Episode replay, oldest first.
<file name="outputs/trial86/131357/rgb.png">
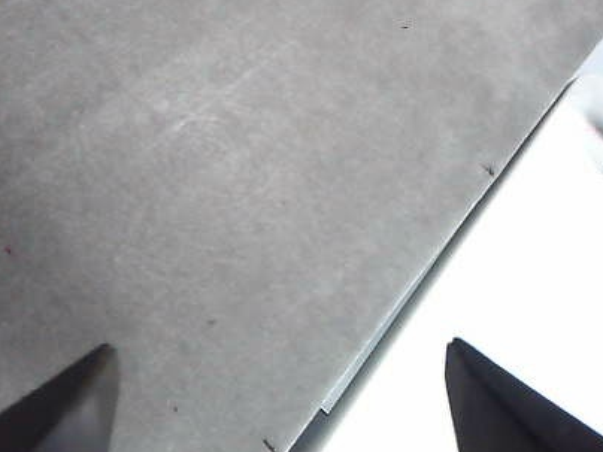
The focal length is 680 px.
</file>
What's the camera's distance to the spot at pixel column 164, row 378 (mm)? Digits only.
294
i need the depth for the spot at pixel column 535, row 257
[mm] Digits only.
412
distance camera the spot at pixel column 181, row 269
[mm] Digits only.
314
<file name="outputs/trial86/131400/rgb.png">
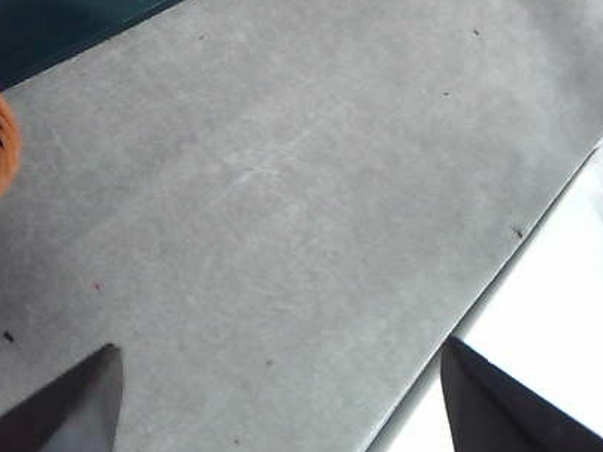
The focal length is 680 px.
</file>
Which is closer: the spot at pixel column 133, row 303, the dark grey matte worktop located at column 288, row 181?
spot at pixel column 133, row 303
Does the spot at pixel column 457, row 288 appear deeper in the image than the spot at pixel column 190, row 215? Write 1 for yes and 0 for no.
1
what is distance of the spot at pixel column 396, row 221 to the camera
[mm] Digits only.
413
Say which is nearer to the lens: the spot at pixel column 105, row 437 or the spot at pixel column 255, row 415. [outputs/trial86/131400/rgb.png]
spot at pixel column 105, row 437
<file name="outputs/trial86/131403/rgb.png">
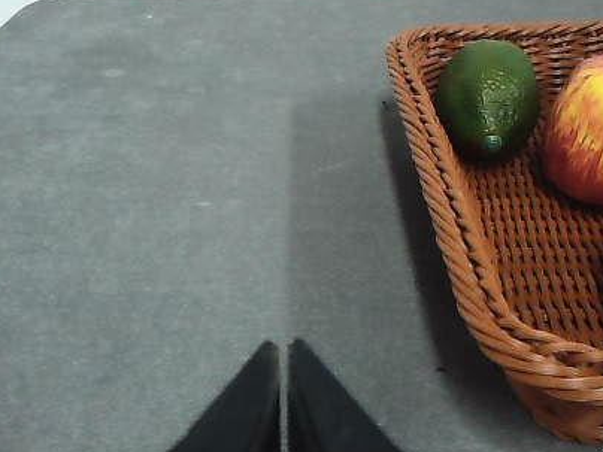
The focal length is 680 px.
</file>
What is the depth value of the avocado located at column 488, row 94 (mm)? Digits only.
356
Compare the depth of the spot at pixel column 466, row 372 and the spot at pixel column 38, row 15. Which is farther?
spot at pixel column 38, row 15
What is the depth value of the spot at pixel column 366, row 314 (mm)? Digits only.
301
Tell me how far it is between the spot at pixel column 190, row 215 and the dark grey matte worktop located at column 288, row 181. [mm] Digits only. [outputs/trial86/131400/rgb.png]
65
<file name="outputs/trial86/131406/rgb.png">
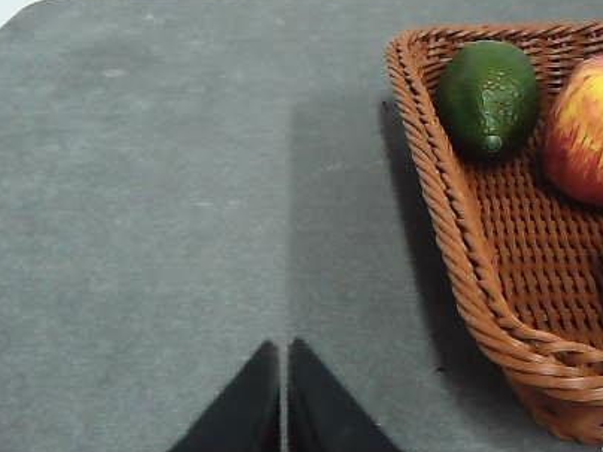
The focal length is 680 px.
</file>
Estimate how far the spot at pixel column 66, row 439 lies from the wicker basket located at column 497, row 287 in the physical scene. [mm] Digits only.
162
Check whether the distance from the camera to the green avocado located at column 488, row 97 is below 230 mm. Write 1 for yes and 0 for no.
0
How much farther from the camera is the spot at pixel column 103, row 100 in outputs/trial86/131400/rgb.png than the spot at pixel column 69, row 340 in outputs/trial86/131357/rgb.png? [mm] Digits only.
66
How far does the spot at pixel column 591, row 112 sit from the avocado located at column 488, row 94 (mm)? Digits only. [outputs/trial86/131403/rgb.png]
57
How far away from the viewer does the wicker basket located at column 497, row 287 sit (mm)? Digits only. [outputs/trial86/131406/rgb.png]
223
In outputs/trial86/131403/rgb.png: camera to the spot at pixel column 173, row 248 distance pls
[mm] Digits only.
340
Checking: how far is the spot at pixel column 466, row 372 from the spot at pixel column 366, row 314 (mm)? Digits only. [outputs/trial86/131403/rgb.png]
49
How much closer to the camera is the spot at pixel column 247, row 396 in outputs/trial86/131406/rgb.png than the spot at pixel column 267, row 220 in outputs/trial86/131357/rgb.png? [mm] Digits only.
243
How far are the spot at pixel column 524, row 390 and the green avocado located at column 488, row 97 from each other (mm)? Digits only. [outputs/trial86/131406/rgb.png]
171
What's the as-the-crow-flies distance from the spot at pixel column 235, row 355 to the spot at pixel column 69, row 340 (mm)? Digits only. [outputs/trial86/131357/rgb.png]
73
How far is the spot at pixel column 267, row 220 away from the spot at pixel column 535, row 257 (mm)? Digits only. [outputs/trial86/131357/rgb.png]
173
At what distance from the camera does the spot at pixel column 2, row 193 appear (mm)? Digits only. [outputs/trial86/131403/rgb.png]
382
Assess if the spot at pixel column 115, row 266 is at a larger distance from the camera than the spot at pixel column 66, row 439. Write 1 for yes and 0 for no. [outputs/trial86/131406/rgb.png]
1
